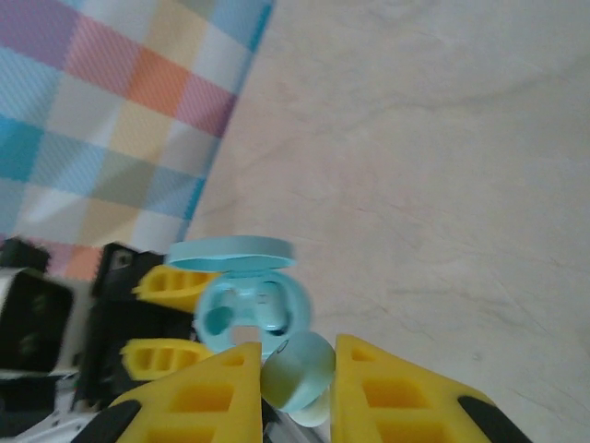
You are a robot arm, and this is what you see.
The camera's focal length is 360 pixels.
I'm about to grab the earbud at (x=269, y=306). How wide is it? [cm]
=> roughly 1.4 cm
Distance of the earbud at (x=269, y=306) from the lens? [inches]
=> I'd say 6.3 in.
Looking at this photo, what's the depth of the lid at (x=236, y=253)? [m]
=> I'd estimate 0.145 m.
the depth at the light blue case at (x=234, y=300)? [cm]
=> Its depth is about 17.8 cm.
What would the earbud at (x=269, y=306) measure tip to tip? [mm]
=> 21 mm or so.
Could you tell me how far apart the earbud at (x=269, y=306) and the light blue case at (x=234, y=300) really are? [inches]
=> 1.0 in
